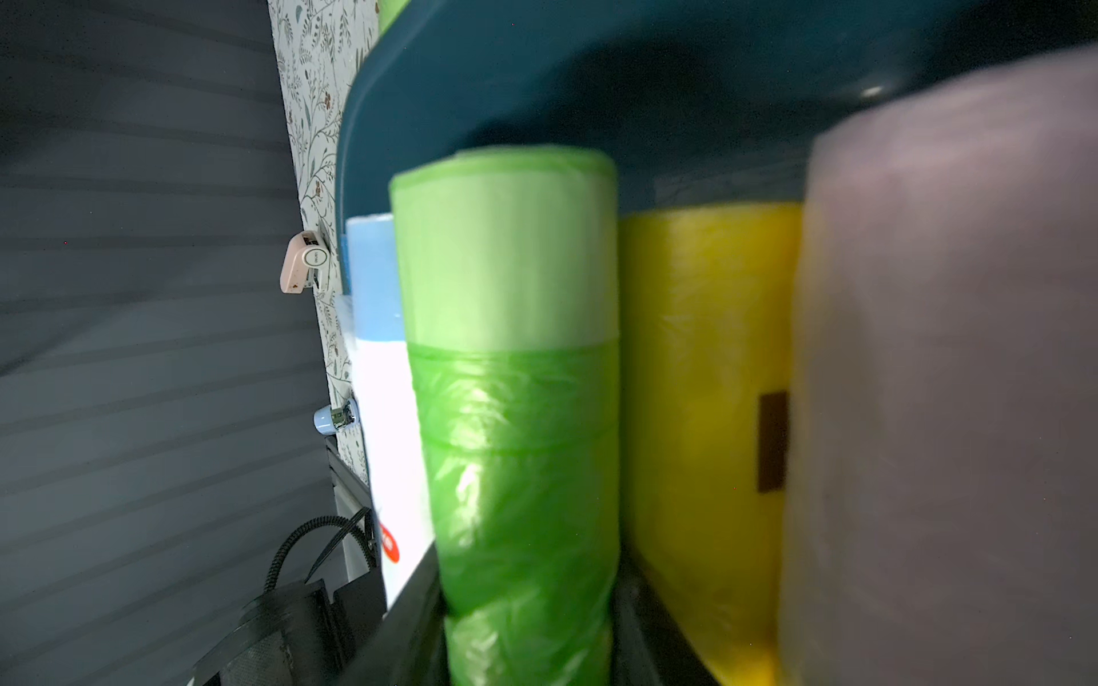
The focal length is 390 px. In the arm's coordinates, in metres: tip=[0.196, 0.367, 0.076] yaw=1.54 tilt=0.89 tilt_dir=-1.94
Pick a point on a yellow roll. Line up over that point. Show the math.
Yellow roll: pixel (700, 368)
Where the gripper would land: (574, 530)
Error right in the picture ≈ 0.030 m
Error up in the picture ≈ 0.049 m
Picture right, in the arm's axes = (cos(yaw), sin(yaw)) = (cos(1.54), sin(1.54)) = (0.031, 1.000)
Picture up, in the arm's axes = (-sin(yaw), cos(yaw)) = (-1.000, 0.031)
Move = error right × picture right + error up × picture up = 0.030 × (0.031, 1.000) + 0.049 × (-1.000, 0.031) = (-0.048, 0.032) m
Goal = tip + move = (0.196, 0.367) + (-0.048, 0.032) = (0.148, 0.399) m
Distance to move = √((-0.048)² + 0.032²) = 0.058 m
Already lined up (within 0.02 m)? 0.058 ≥ 0.02, so no
